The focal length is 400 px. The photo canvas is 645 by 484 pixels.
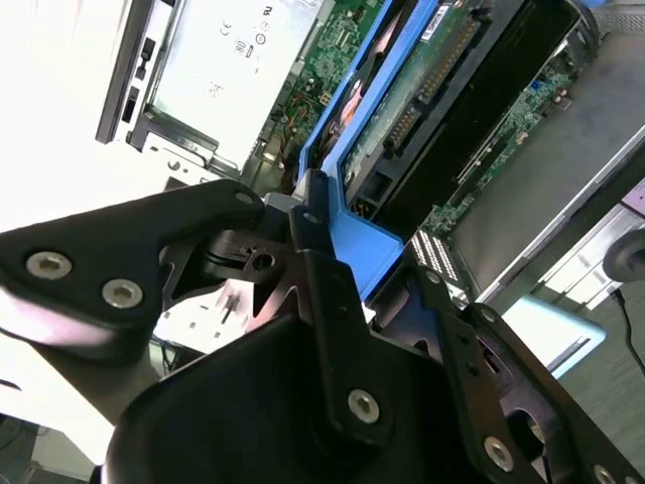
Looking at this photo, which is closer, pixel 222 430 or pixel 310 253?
pixel 222 430

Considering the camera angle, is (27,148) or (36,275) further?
(27,148)

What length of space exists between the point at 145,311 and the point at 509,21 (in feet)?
0.380

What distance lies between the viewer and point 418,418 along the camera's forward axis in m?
0.077

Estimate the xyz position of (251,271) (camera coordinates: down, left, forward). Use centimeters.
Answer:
(0.9, 1.9, 10.9)

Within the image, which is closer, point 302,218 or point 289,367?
point 289,367

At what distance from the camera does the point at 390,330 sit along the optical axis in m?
0.126

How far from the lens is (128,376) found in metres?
0.068

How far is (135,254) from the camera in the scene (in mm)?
77

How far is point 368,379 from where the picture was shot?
0.233 ft

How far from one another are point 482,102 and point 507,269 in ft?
0.827

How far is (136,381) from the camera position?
0.068 meters

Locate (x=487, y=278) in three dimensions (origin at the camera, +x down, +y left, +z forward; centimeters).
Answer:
(3.6, -15.1, 36.3)

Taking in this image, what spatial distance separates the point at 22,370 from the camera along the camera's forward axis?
0.068m

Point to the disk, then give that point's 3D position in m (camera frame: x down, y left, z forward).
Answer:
[227,76], at (-0.112, 0.064, 0.270)

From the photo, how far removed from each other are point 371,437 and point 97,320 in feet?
0.154

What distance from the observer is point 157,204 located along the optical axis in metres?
0.091
